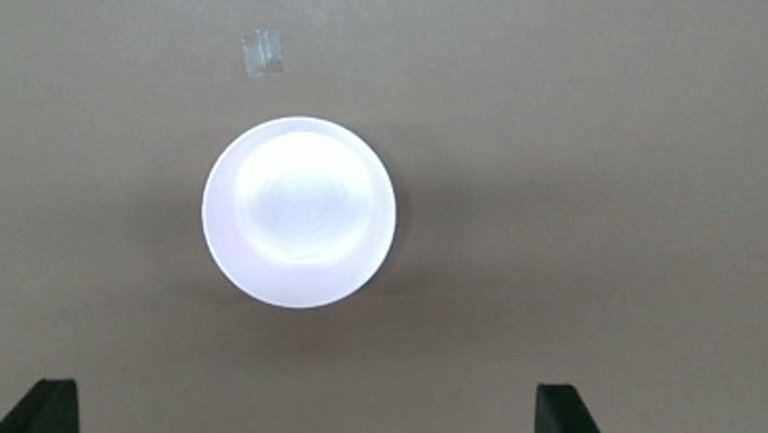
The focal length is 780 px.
What's the along-axis gap between the gripper tips and the white bowl at <298, 198> in centimetres?
about 35.6 cm

Could you work out how far sideways the hand must move to line up with the white bowl at <298, 198> in centimetres?
left by 3.1 cm

